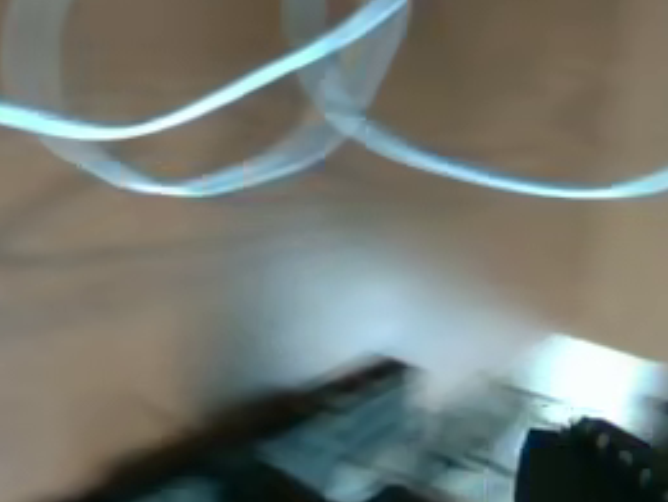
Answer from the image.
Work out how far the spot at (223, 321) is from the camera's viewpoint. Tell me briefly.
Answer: It's 533 mm away.
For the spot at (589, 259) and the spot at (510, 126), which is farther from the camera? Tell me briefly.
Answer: It's the spot at (589, 259).
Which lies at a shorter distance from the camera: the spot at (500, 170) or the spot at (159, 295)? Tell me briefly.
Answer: The spot at (159, 295) is closer.
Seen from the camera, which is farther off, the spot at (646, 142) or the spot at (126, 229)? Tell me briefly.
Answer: The spot at (646, 142), by depth.
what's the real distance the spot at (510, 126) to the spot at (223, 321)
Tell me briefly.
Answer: Roughly 353 mm in a straight line.
